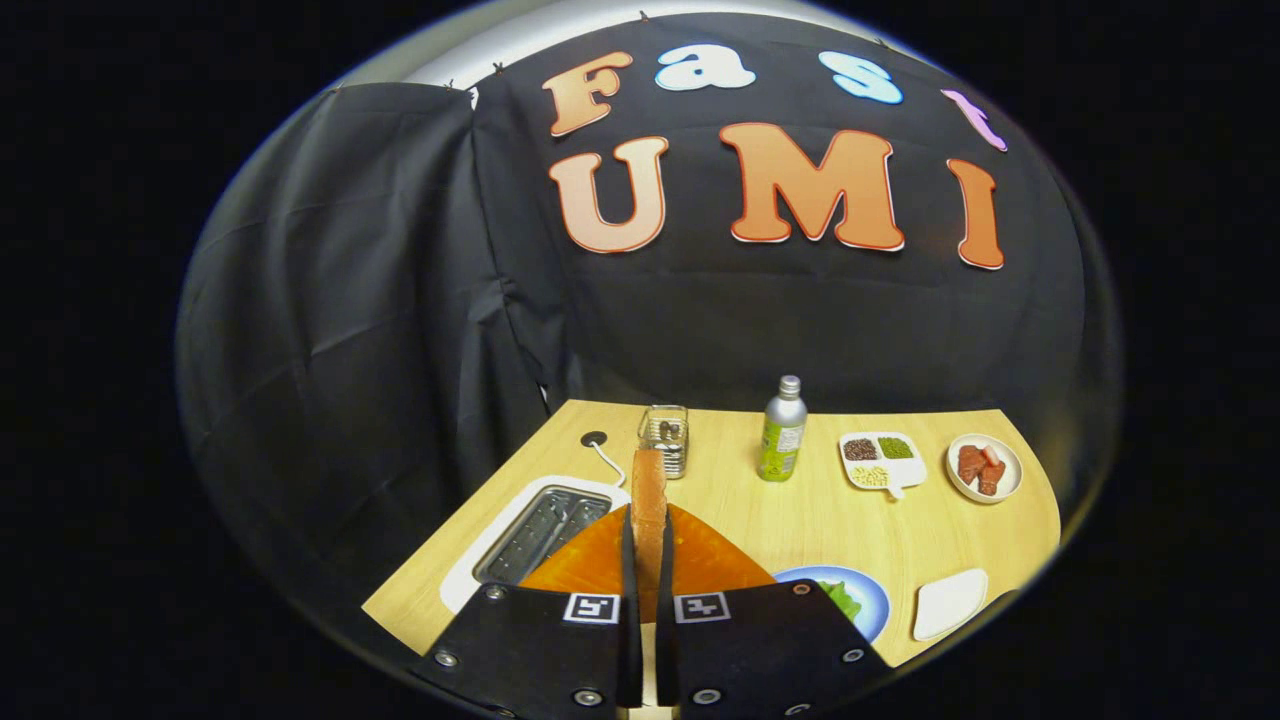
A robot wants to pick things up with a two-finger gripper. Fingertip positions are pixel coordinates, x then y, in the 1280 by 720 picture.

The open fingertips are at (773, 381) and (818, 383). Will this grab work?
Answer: No

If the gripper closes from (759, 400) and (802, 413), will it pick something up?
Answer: No

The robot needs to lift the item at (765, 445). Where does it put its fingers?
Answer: [[766, 392], [809, 403]]

